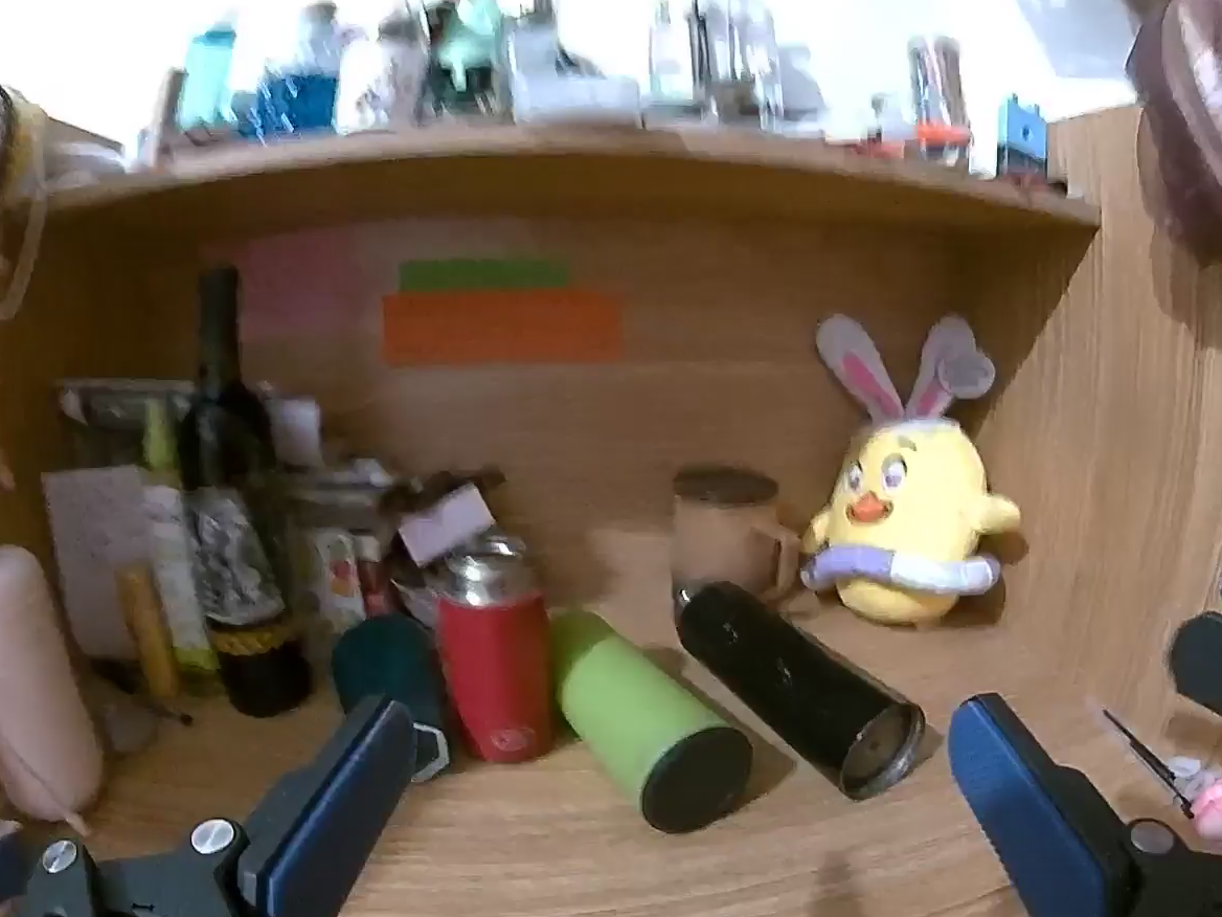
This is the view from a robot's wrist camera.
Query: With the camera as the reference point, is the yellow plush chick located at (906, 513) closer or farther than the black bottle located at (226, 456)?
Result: farther
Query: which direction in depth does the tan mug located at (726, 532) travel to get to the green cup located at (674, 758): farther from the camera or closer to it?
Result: closer
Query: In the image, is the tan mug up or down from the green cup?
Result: up
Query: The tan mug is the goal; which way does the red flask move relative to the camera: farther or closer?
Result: farther
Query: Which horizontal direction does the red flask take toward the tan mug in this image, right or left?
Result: right
